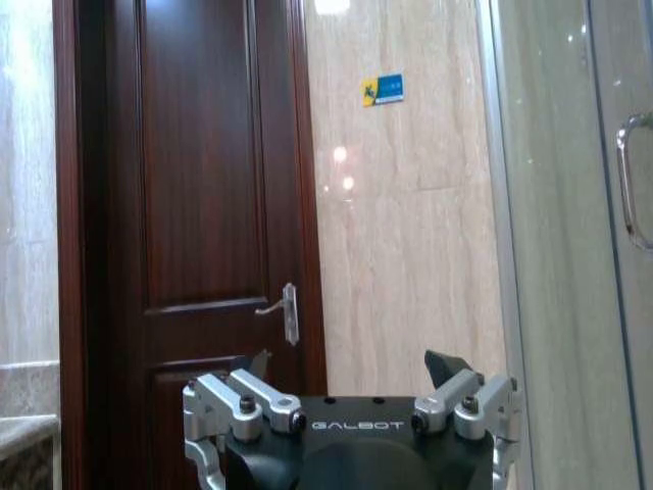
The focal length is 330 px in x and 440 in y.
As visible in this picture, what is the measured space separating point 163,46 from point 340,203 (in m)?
0.75

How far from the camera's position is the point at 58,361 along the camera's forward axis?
3.136 feet

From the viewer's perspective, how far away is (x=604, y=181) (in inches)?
20.66

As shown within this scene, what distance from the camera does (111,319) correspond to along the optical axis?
105.4 cm

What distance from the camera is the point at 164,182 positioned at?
107.2 centimetres

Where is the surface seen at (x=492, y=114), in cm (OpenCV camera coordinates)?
(43.1, -27.4, 87.6)

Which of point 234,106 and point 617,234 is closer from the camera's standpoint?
point 617,234

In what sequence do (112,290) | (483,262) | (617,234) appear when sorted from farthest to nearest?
(112,290), (483,262), (617,234)

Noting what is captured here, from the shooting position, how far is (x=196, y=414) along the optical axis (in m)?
0.14

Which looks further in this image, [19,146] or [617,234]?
[19,146]

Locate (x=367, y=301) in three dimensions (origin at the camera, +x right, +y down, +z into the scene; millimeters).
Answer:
(100, 103, 901)

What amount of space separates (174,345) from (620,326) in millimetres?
1093

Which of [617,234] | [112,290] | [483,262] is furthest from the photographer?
[112,290]

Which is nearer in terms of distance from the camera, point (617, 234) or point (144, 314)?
point (617, 234)

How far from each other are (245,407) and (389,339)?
80.1cm

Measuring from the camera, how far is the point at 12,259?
100.1cm

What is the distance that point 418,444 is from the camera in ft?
0.38

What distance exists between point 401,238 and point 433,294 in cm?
14.1

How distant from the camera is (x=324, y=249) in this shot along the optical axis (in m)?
0.92

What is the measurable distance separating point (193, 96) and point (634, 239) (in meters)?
1.14

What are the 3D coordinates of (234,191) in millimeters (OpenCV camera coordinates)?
(-311, -145, 1054)

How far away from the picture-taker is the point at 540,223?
0.81 meters

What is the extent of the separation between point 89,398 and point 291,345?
612 mm
